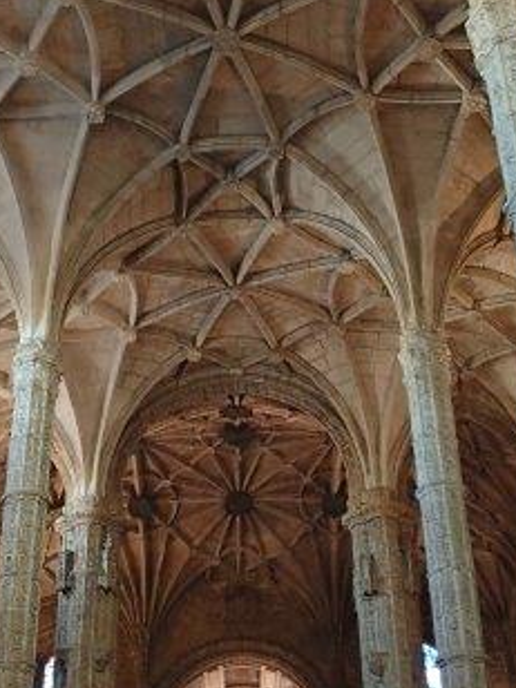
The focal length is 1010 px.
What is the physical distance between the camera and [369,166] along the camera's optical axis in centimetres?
2202

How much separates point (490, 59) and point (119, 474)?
17.3 meters

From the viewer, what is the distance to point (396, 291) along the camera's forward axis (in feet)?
70.1

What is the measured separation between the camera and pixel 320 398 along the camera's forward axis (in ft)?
94.3

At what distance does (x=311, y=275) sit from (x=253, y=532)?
687 inches

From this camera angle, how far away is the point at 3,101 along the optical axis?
20217 millimetres

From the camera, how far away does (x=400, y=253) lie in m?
21.5

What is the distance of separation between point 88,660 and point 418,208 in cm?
1265

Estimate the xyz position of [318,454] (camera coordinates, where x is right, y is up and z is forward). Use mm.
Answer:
(2231, -4115, 37480)

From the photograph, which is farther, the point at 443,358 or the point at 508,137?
the point at 443,358

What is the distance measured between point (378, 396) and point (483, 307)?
13.1ft

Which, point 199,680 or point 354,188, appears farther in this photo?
point 199,680

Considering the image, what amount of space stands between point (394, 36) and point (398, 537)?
12090 millimetres

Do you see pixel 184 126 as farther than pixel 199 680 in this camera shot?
No

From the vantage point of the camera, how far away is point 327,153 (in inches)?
881

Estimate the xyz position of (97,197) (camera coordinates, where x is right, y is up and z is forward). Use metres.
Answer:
(-3.48, 3.13, 22.04)

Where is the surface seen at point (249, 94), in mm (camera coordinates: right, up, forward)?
(-211, 5099, 21541)

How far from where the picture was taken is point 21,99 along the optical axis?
20.4 metres

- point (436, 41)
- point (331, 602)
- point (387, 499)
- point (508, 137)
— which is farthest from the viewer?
point (331, 602)

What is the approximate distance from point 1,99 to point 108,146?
8.51 ft

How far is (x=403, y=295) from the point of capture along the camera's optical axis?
21.2m

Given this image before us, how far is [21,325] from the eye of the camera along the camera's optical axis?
20482mm

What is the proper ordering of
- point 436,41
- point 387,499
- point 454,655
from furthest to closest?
1. point 387,499
2. point 436,41
3. point 454,655
